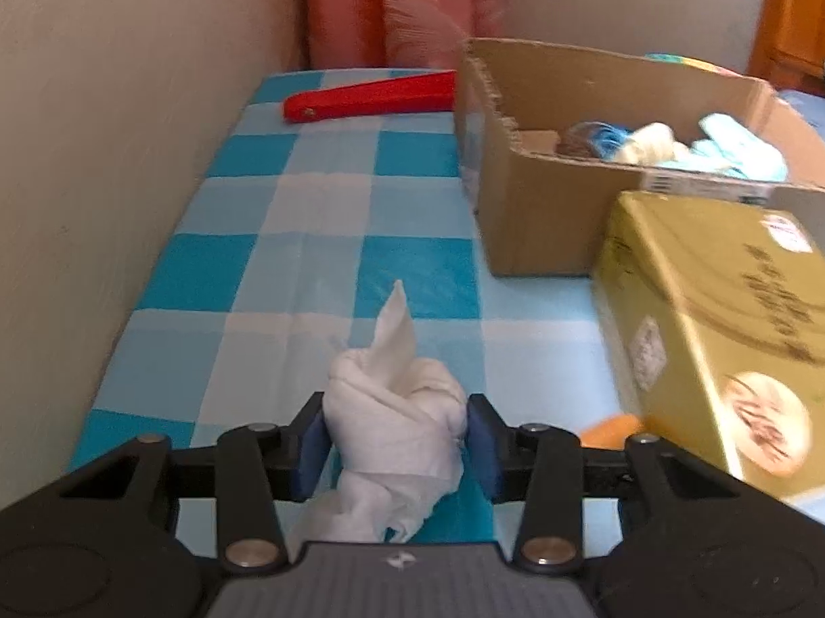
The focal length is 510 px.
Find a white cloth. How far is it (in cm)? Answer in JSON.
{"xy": [398, 433], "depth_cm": 12.5}
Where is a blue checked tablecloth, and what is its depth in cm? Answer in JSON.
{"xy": [284, 264], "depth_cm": 24.0}
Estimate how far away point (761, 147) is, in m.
0.24
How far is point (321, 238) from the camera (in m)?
0.26
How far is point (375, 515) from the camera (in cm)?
11.9
